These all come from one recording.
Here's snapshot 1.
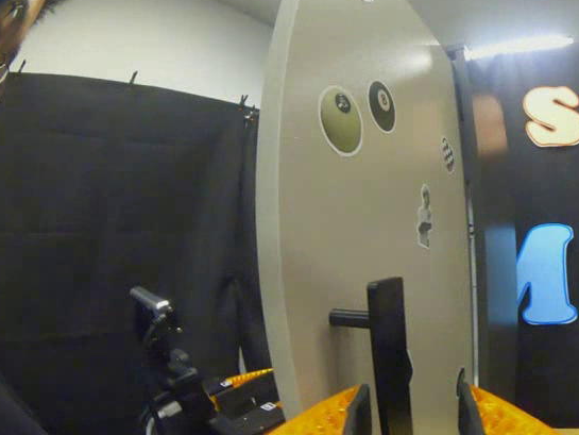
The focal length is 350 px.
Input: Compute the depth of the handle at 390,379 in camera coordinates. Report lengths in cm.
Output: 14.3 cm or so.
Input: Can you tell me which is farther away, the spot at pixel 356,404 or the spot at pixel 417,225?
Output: the spot at pixel 417,225
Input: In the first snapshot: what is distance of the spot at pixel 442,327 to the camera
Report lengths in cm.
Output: The spot at pixel 442,327 sits about 29.7 cm away.
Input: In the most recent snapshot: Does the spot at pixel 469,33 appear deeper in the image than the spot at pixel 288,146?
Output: yep
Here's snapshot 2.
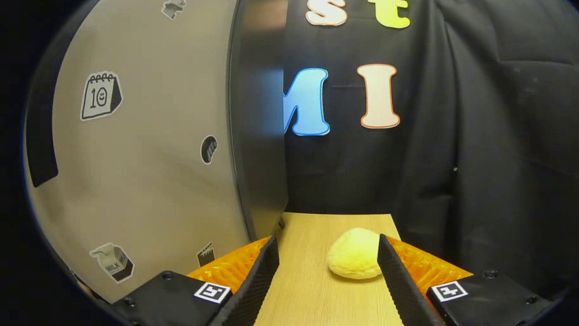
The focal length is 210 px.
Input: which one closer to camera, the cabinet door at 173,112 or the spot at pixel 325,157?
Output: It's the cabinet door at 173,112.
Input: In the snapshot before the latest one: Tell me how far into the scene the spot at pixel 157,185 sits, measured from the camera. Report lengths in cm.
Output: Roughly 126.8 cm from the viewpoint.
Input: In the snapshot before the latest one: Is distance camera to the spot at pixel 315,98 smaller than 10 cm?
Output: nope
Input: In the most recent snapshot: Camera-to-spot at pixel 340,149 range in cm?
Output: Around 79.4 cm.
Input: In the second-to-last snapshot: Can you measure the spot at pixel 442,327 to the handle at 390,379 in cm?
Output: Looks like 18.9 cm.
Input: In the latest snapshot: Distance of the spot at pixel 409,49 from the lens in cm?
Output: Its depth is about 65.6 cm.
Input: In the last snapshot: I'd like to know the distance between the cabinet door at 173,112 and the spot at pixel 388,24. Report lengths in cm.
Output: Approximately 98.2 cm.
